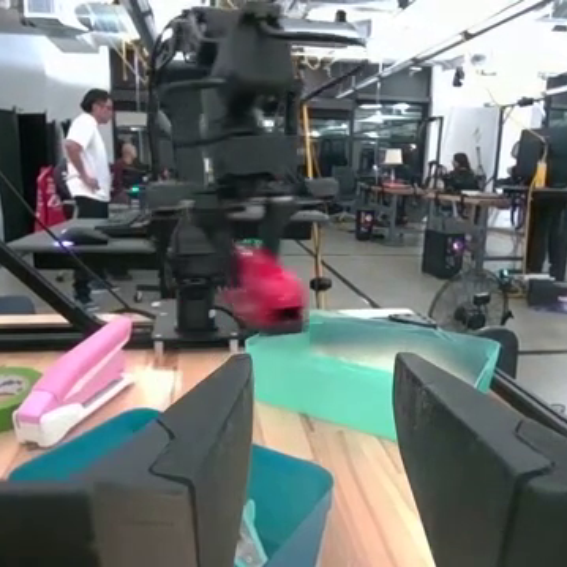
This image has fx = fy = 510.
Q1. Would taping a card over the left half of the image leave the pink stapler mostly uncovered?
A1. no

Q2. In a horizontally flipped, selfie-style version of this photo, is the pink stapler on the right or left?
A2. right

